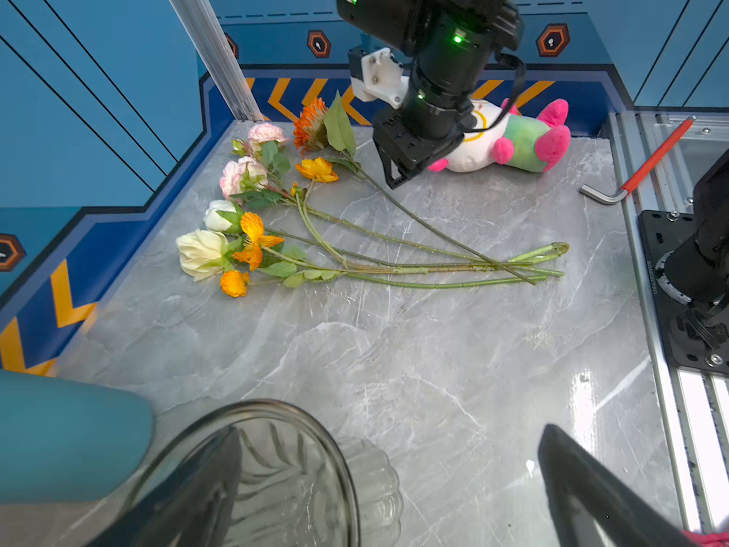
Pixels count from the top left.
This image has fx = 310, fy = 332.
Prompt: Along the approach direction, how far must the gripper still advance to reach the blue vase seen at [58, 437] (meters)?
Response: Roughly 0.112 m ahead of the tips.

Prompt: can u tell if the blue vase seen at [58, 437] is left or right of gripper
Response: Left, as far as I can tell.

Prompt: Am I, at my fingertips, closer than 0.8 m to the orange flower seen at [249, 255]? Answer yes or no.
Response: Yes.

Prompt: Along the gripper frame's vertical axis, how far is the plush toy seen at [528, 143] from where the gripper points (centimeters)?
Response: For the arm to point straight at the plush toy seen at [528, 143], its up/down shift in gripper coordinates is 4.1 cm up.

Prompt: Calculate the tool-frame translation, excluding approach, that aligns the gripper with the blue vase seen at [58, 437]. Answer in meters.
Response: Aligning the claw with the blue vase seen at [58, 437] in gripper coordinates takes 0.278 m left and 0.147 m down.

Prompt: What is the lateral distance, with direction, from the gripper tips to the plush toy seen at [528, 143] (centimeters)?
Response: My estimate is 19.9 cm right.

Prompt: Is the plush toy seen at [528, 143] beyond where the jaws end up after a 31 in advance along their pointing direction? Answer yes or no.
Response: No.

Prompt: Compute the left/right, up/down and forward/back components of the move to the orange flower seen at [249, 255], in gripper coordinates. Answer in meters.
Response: Move the gripper 0.178 m left, 0.076 m down and 0.300 m forward.

